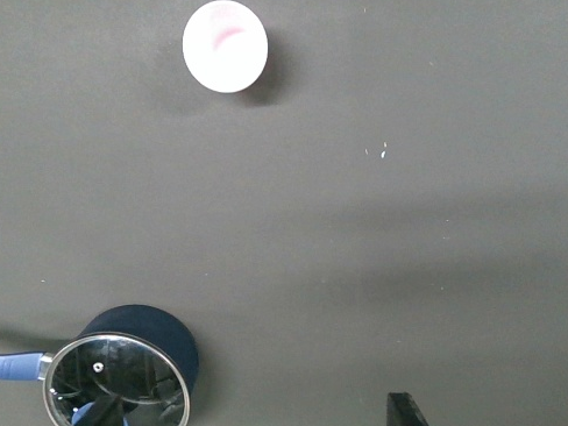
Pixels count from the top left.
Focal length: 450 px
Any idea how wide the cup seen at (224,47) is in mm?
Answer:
76 millimeters.
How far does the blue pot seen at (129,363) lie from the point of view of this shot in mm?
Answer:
529 millimeters.
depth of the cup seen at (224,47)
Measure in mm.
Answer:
473 millimeters.
